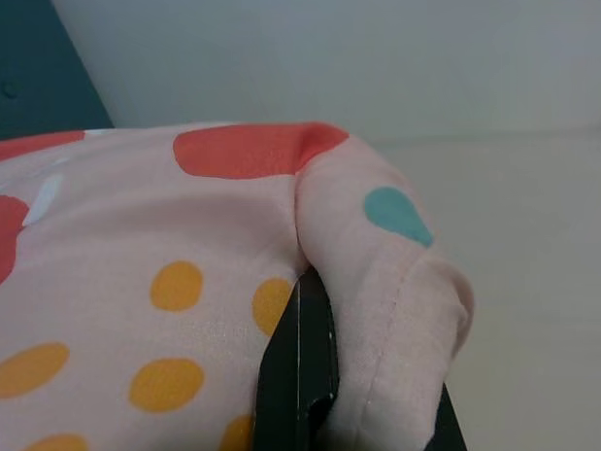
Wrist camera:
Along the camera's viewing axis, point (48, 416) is 2.7 inches out.
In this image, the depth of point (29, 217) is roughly 4.5 inches.
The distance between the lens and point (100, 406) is 2.7 inches.
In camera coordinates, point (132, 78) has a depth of 34.8 inches.
